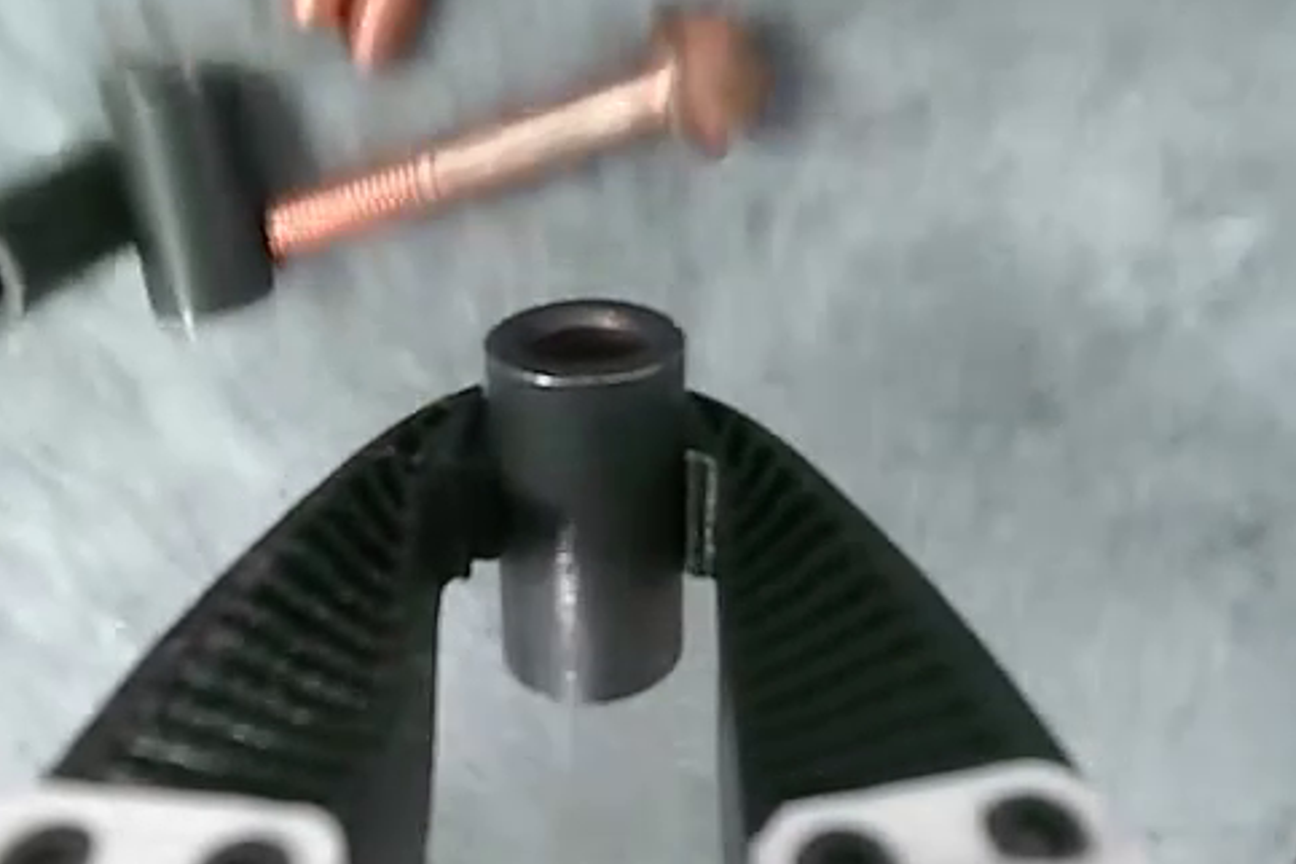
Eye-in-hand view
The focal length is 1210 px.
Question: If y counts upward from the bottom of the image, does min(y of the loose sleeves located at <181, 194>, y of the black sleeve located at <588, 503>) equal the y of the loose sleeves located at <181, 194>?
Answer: no

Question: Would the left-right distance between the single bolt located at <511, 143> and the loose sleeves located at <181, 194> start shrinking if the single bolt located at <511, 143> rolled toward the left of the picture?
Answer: yes

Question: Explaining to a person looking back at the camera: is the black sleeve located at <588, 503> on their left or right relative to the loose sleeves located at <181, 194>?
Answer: left

